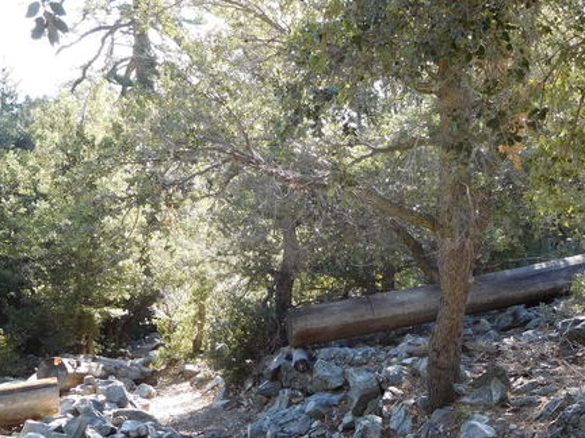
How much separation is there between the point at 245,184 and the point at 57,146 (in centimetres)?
1236

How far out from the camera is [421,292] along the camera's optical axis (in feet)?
40.1

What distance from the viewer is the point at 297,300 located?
13823mm

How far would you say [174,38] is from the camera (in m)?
9.63

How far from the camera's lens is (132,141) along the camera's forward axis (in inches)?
379

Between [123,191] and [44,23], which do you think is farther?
[123,191]

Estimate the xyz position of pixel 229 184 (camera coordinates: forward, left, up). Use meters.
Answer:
(9.72, 0.78, 0.43)

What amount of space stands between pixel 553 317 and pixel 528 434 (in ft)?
15.0

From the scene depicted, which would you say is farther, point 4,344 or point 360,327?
point 4,344

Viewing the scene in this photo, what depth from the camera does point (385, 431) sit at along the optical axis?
27.6ft

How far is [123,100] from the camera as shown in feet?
31.0

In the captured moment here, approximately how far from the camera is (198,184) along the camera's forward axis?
10.2 metres

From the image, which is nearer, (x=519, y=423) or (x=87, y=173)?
(x=519, y=423)

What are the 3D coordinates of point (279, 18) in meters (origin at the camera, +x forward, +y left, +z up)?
(8.88, 0.14, 2.29)

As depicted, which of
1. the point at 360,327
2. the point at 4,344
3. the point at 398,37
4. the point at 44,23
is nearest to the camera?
the point at 44,23

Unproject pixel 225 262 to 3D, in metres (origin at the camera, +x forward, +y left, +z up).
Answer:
(13.10, 1.13, -0.75)

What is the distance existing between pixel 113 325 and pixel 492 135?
19.5 metres

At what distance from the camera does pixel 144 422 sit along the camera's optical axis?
8.61m

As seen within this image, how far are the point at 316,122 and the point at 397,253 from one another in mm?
7437

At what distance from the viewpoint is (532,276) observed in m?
12.9

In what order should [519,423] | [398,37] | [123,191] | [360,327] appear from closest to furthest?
[398,37] < [519,423] < [123,191] < [360,327]

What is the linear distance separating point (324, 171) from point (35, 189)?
18055 millimetres

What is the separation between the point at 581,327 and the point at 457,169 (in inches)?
201
